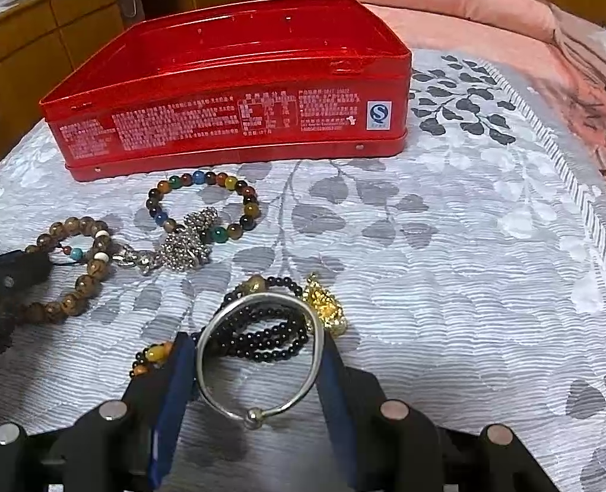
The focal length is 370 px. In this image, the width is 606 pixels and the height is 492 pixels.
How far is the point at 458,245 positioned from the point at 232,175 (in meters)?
0.132

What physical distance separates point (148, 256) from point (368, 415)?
139 millimetres

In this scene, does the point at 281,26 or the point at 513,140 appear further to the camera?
the point at 281,26

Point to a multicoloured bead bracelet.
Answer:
[202, 197]

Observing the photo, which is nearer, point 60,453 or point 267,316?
point 60,453

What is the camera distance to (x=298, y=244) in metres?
0.181

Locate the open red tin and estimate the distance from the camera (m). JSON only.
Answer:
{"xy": [229, 114], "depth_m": 0.203}

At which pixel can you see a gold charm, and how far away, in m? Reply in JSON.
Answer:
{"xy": [327, 307], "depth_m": 0.149}

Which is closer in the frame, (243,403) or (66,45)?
(243,403)

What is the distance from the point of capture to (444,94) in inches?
11.49

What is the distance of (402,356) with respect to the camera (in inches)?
5.44

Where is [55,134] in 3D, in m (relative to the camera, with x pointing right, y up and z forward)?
(-0.166, 0.079, 0.199)

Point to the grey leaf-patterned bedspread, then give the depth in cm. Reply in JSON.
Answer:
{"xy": [490, 245], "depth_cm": 17.5}

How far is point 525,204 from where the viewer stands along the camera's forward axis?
19.5cm

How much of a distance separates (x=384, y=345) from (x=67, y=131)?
9.04 inches

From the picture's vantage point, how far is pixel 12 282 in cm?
13.2

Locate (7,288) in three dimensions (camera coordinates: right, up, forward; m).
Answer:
(-0.132, -0.019, 0.124)

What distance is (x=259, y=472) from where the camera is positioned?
0.357ft

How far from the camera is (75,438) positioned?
5.6 cm

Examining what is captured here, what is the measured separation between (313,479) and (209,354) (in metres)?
0.065

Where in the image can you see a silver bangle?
(214,334)

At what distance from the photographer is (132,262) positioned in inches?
6.85
